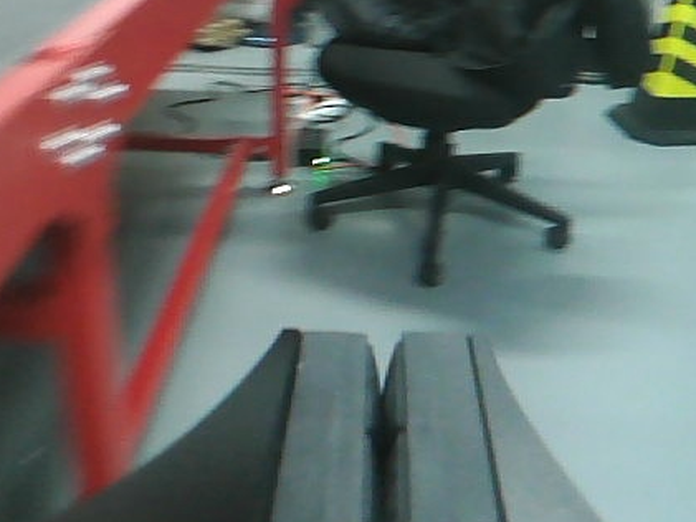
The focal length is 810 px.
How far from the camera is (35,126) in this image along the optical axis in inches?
21.80

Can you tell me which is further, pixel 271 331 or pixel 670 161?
pixel 670 161

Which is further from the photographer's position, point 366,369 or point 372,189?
point 372,189

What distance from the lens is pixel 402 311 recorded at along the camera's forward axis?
65.24 inches

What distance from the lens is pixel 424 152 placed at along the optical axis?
1.871m

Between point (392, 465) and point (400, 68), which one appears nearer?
point (392, 465)

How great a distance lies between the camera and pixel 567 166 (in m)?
2.315

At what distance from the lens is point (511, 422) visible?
0.327 feet

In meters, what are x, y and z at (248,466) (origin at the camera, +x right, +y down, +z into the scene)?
(-0.011, 0.022, 0.089)

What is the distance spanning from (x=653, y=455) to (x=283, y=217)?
1010 millimetres

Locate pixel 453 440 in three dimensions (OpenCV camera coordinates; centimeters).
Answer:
(1.2, 2.0, 9.5)

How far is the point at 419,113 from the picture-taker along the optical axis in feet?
5.284

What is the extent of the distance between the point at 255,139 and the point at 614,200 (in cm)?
94.5

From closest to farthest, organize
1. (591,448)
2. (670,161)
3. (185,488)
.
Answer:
(185,488)
(591,448)
(670,161)

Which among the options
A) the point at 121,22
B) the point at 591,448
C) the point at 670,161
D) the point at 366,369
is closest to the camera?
the point at 366,369

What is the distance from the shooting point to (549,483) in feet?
0.291

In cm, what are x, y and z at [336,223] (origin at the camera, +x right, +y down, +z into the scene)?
(-2.8, -9.0, 197.1)

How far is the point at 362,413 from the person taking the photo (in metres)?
0.100

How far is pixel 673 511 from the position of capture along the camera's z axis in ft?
4.049

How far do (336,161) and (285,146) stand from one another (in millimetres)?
217

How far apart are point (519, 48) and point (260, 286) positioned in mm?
707

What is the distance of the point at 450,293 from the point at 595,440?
46.9 cm

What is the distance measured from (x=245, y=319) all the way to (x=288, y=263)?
225mm
